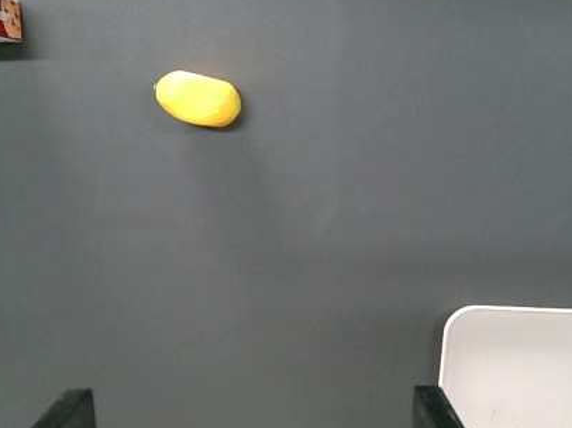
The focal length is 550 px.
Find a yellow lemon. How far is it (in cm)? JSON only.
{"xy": [196, 97], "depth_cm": 53.7}
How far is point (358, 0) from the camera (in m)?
0.545
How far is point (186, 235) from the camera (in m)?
0.595
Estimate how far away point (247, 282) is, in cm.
60.3
